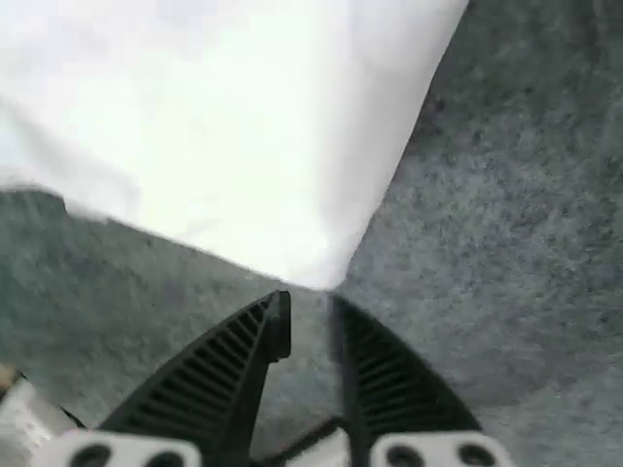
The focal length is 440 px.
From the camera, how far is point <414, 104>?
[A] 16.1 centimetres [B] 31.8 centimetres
[A] 16.1 centimetres
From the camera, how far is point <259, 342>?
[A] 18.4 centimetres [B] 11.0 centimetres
[B] 11.0 centimetres
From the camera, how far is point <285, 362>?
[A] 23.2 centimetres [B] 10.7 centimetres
[A] 23.2 centimetres
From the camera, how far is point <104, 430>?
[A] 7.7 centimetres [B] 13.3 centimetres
[A] 7.7 centimetres
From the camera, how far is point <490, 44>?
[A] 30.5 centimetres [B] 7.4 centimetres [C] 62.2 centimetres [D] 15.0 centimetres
[D] 15.0 centimetres
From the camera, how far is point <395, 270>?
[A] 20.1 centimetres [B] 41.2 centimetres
[A] 20.1 centimetres
